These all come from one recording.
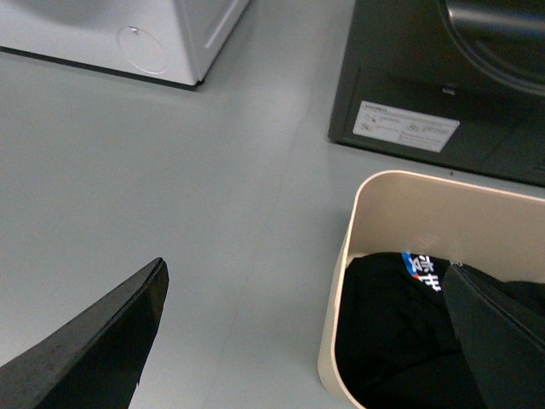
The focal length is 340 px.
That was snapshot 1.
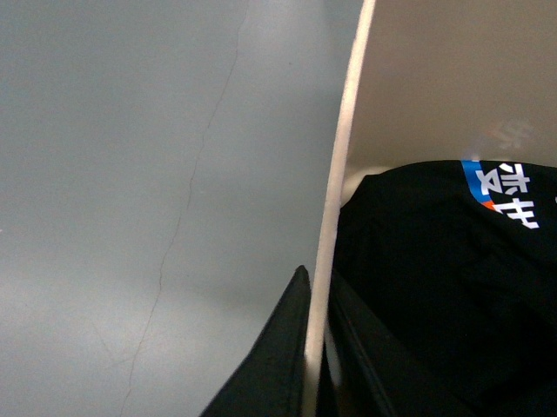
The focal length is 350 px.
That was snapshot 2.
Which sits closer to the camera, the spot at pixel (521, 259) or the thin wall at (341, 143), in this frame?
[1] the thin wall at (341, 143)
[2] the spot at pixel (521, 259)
[1]
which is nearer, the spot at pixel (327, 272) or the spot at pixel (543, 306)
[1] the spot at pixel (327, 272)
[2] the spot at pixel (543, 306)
[1]
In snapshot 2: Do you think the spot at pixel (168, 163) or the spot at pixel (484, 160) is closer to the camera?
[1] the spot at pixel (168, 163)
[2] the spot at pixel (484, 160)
[2]
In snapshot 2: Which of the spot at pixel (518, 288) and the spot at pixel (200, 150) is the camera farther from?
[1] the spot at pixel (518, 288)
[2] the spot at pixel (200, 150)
[2]
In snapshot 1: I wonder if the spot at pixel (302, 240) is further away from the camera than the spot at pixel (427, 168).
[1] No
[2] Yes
[1]
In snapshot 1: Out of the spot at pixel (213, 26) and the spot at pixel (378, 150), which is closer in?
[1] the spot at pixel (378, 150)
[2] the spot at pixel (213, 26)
[1]
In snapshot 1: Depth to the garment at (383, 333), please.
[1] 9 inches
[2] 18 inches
[2]
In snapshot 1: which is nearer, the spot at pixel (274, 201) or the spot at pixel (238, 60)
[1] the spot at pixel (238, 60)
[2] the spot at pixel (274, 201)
[2]
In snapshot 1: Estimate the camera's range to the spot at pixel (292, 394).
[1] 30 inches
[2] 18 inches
[2]
